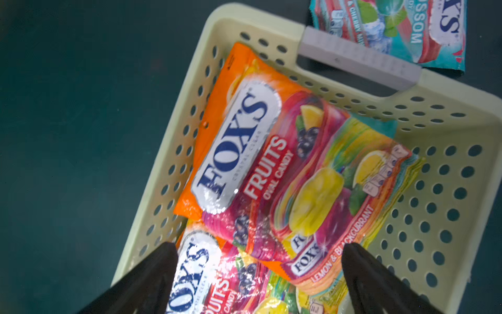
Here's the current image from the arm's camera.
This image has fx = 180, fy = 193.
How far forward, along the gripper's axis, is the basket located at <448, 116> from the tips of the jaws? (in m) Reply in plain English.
The forward offset of the basket located at <448, 116> from the gripper's fingertips along the tool axis is 0.071 meters.
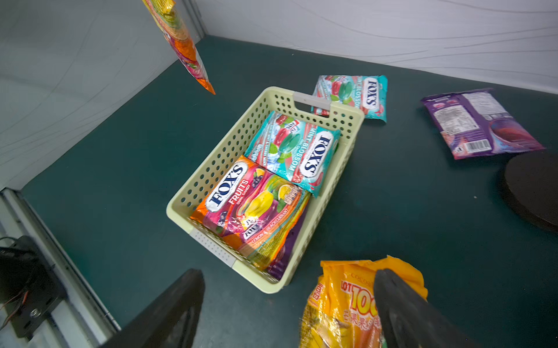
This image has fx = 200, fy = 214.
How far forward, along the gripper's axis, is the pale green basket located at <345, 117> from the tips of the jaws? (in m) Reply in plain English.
The forward offset of the pale green basket located at <345, 117> from the gripper's fingertips along the tool axis is 0.302 meters.
